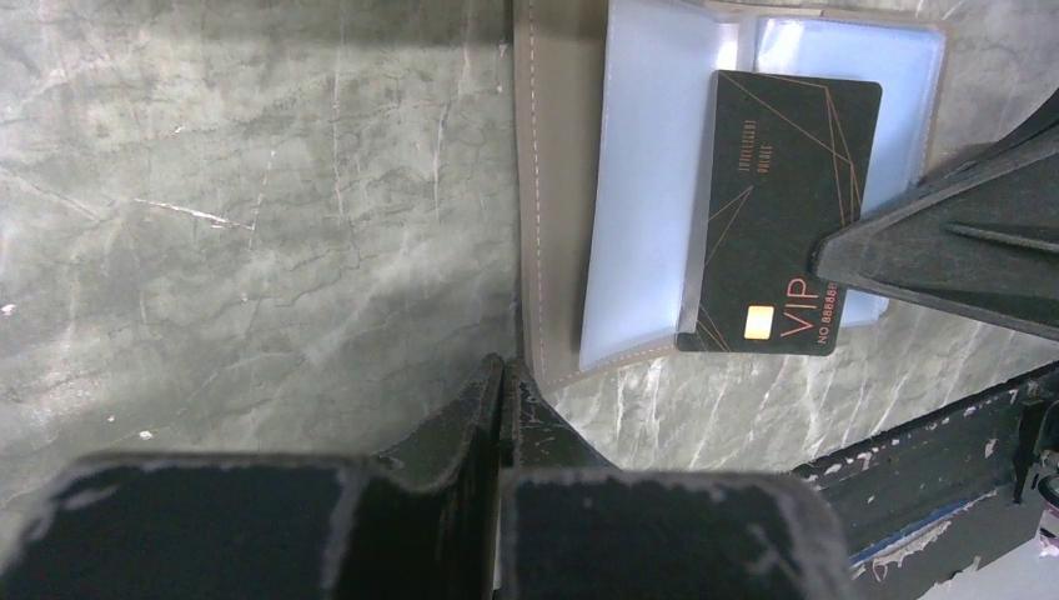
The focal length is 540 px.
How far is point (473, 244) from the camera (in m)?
0.141
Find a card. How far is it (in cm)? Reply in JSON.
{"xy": [796, 121], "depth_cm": 15.8}
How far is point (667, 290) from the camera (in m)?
0.166
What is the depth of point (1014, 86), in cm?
22.3
